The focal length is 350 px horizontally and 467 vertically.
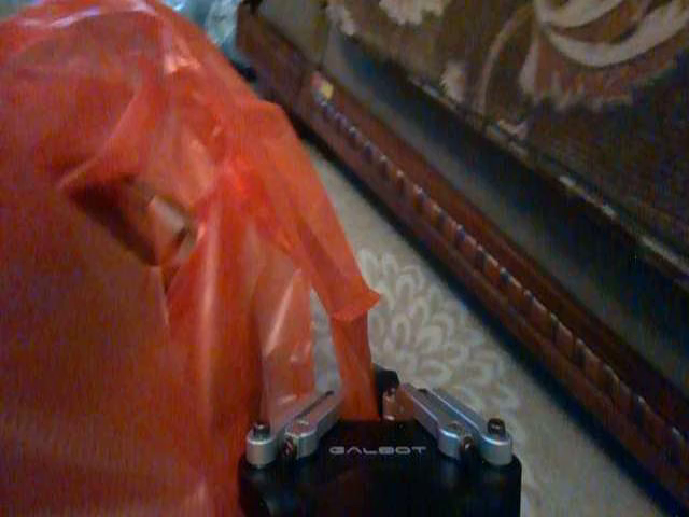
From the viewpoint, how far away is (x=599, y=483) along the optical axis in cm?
50.2

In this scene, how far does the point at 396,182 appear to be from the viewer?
1.980ft

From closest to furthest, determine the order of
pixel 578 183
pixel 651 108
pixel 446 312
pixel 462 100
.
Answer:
pixel 651 108, pixel 578 183, pixel 462 100, pixel 446 312

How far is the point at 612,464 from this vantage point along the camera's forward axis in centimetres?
52.7

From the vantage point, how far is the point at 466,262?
1.800 ft

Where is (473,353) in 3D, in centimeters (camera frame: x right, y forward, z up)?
(20.9, 58.4, -11.2)

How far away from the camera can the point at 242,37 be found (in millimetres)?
797

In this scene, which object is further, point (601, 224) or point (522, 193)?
point (522, 193)

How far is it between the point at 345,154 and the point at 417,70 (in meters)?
0.236

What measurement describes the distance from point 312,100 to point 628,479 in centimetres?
71.0

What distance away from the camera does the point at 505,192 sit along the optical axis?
1.632ft

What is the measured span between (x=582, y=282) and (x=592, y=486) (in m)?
0.226

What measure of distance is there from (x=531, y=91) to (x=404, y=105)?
23.9cm

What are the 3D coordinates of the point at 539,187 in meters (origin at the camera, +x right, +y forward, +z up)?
(0.255, 0.463, 0.076)

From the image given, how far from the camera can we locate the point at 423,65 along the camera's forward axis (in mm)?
445

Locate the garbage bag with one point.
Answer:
(141, 270)

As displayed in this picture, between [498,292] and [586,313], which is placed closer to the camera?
[586,313]

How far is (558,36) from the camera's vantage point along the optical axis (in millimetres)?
348
